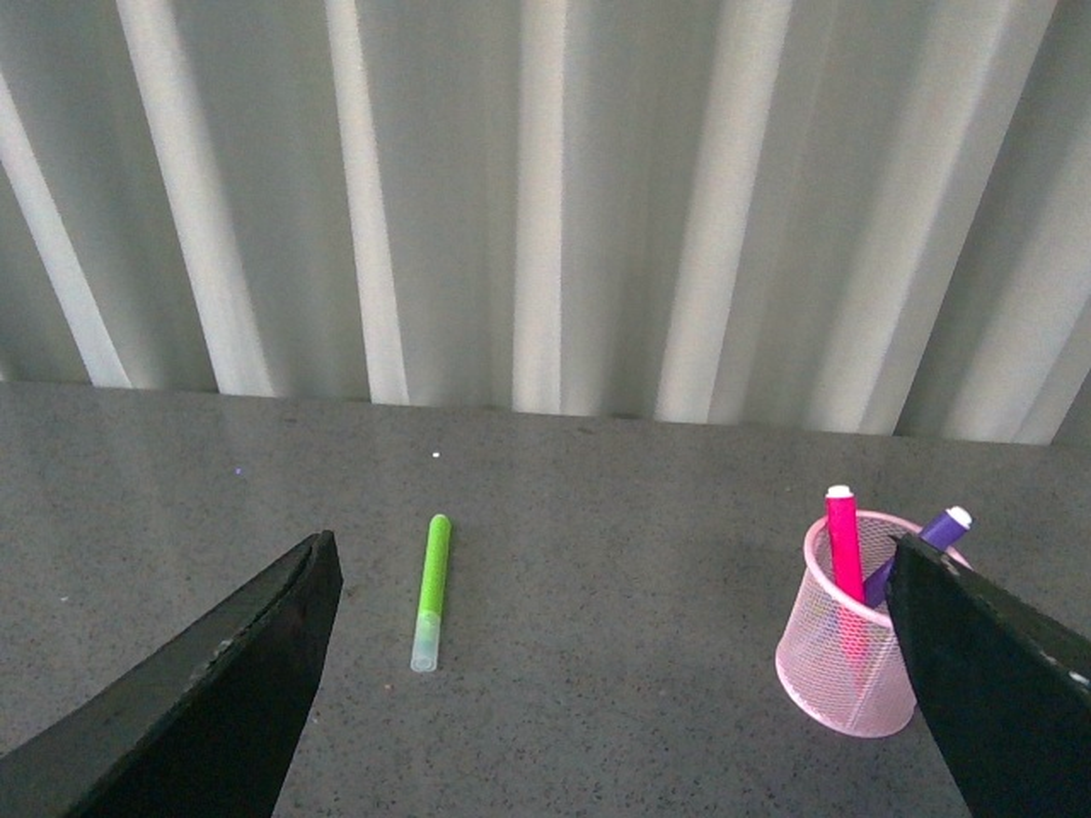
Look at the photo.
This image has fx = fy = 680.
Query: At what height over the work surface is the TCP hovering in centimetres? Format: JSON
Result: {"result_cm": 27.3}
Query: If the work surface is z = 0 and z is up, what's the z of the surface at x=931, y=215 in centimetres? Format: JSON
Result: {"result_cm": 22.2}
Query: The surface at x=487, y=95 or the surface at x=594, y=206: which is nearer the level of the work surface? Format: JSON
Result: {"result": "surface at x=594, y=206"}
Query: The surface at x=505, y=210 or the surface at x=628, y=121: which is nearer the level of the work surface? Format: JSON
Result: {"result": "surface at x=505, y=210"}
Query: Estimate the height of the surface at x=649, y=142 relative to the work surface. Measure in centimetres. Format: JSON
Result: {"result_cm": 26.0}
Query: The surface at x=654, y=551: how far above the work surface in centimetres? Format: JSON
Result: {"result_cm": 0.0}
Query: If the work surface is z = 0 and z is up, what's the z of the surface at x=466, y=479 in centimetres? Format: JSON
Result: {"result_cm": 0.0}
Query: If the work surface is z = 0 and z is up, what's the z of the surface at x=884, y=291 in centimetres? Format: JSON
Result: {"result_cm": 14.9}
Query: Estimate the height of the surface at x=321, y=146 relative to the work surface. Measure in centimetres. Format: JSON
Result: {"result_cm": 24.1}
